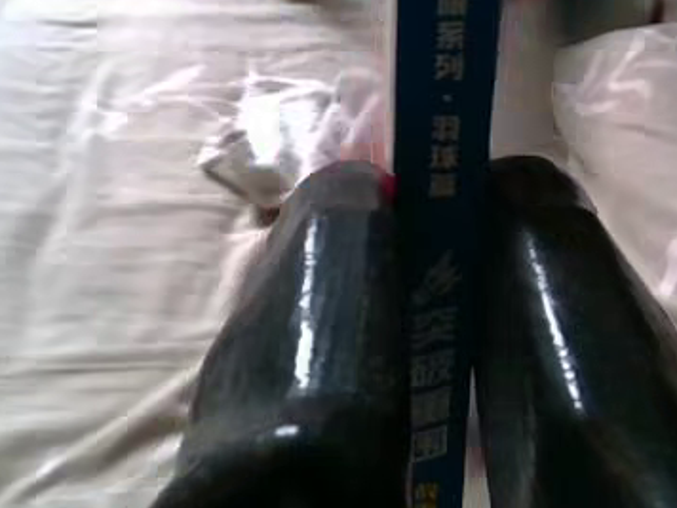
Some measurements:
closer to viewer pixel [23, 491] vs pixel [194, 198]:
pixel [23, 491]
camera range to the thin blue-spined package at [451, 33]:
72 mm
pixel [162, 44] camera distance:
758 mm
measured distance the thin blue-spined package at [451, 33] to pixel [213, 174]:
573 mm
